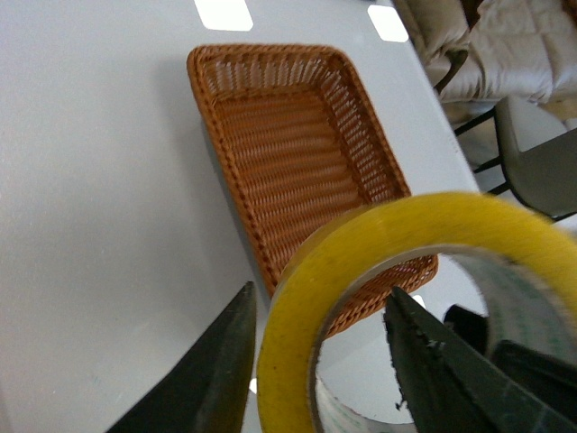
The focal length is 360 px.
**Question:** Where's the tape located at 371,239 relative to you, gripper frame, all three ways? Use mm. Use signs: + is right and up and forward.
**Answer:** [12, 20, 0]

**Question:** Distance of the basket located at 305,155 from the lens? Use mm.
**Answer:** 486

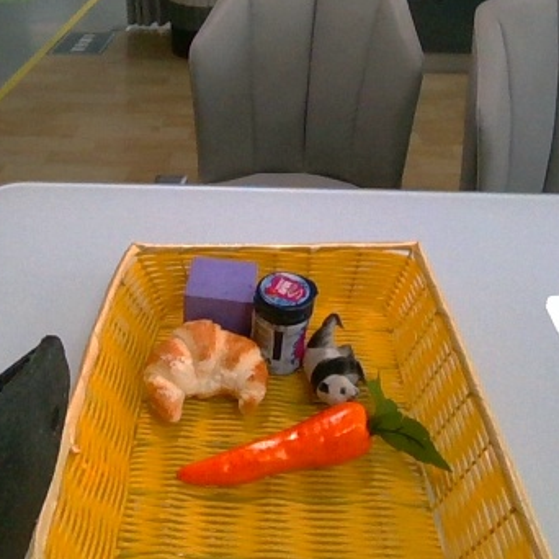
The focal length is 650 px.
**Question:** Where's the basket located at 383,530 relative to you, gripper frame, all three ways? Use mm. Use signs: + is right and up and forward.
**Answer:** [70, -320, 195]

